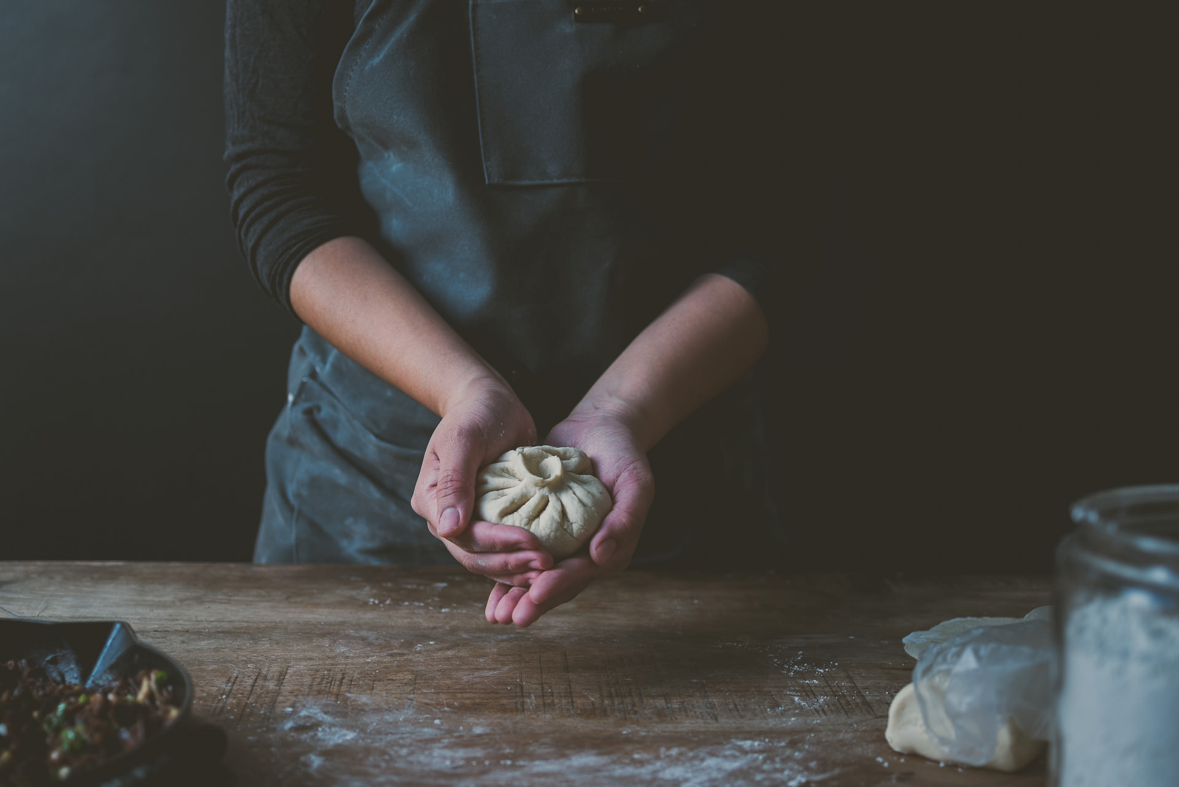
From where the picture was taken, the ball of dough at (x=925, y=746) is about 0.74 m away.
Along the camera's viewing axis, the plastic bag at (x=985, y=681) is 0.72 m out.
